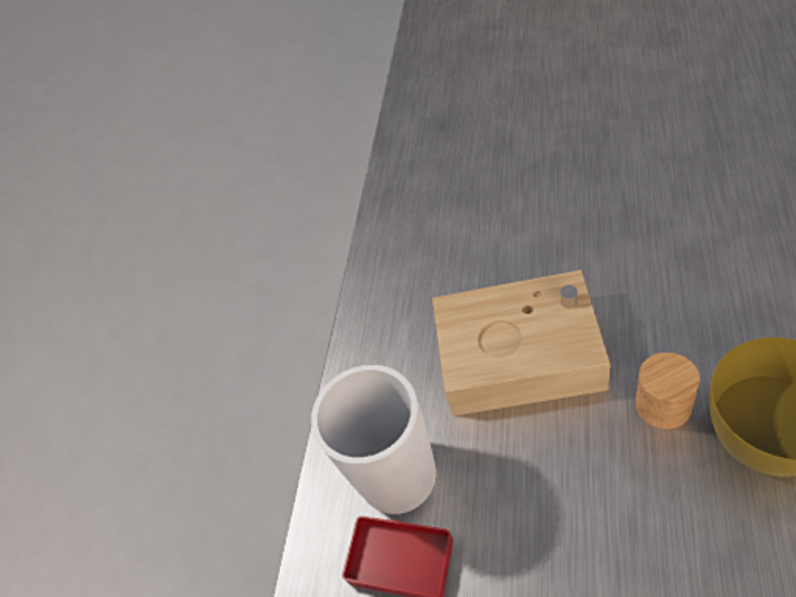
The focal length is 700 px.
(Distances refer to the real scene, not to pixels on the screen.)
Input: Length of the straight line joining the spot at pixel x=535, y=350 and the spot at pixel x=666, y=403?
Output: About 12.4 cm
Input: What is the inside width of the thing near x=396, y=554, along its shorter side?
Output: About 5.4 cm
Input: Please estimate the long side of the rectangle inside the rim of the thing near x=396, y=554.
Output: About 8.5 cm
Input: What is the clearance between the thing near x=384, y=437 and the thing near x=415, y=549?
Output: About 0.9 cm
